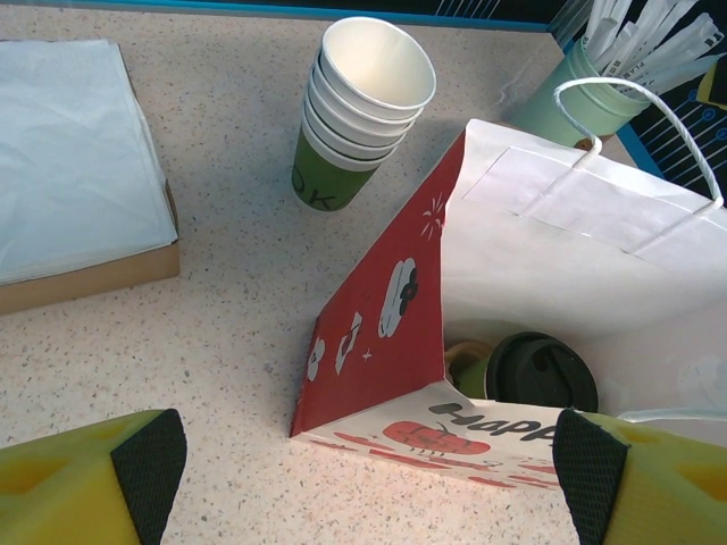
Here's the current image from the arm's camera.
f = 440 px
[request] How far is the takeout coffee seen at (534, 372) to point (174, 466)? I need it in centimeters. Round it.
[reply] Close to 27 cm.
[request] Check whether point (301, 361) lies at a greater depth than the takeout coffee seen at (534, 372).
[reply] yes
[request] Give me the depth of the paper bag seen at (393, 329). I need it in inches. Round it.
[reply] It's roughly 8 in from the lens.
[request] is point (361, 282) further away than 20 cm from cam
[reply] yes
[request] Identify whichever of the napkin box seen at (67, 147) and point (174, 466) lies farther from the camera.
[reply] The napkin box seen at (67, 147) is further away.
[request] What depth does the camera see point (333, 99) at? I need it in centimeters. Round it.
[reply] The camera is 32 cm from point (333, 99).
